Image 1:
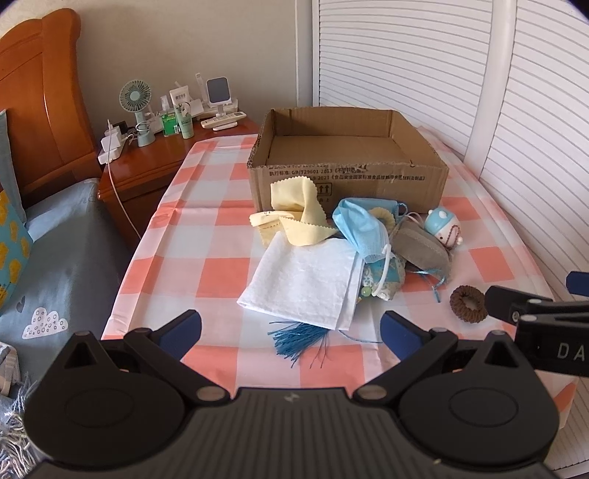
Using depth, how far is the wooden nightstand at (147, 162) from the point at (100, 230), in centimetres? I'd say 21.3 cm.
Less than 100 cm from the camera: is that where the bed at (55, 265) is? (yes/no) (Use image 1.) yes
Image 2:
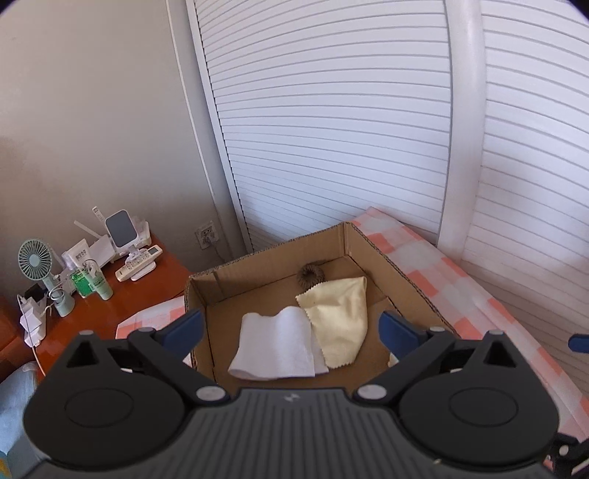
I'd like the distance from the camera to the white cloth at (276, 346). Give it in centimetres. The white cloth at (276, 346) sits about 30.1 cm away.
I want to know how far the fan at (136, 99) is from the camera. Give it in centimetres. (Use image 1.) The camera is 62.9 cm from the fan at (136, 99).
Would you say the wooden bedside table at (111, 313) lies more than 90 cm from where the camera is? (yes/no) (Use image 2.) no
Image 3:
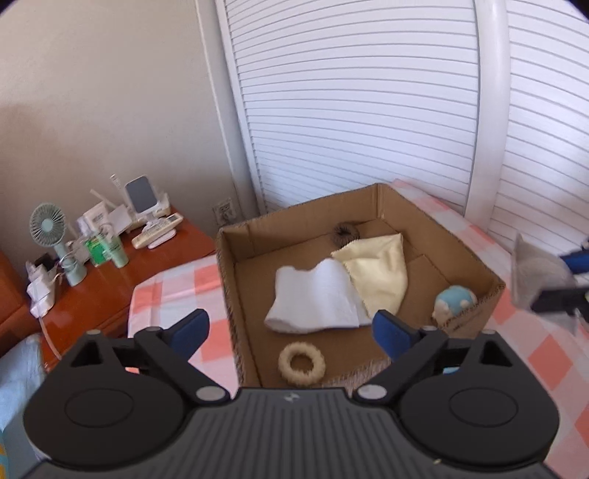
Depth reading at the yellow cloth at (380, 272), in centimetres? It's 30.9 cm away.
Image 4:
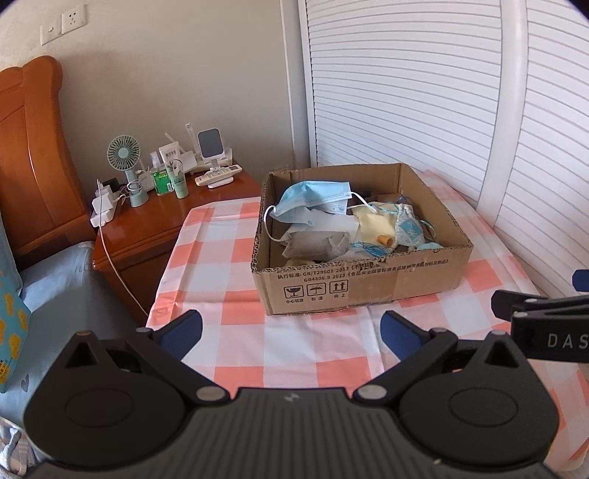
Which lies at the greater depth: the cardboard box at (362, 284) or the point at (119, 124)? The point at (119, 124), it's more distant.
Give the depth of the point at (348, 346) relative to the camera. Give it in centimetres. 28.0 cm.
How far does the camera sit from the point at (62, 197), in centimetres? 56.2 cm from the camera.
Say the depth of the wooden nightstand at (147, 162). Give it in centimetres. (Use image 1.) Its depth is about 62.5 cm.
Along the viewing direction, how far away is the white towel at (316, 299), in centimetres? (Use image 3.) Around 29.1 cm.
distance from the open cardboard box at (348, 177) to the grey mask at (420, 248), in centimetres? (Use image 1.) Somewhere around 11.6 cm.
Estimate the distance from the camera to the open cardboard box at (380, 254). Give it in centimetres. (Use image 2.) 33.8 cm or so.
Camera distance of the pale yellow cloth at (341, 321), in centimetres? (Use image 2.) I'd say 31.9 cm.
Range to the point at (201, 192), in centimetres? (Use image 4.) Roughly 71.4 cm.
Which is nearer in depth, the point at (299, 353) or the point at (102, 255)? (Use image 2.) The point at (299, 353), I think.
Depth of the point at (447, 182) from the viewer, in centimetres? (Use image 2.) Looks like 37.1 cm.
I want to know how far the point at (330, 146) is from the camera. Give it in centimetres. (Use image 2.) It's roughly 55.2 cm from the lens.
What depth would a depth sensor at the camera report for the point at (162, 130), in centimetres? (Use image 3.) 72.9 cm or so.
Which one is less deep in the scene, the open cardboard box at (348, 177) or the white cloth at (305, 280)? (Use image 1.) The white cloth is nearer.
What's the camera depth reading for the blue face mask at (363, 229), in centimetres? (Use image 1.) Roughly 25.8 cm.
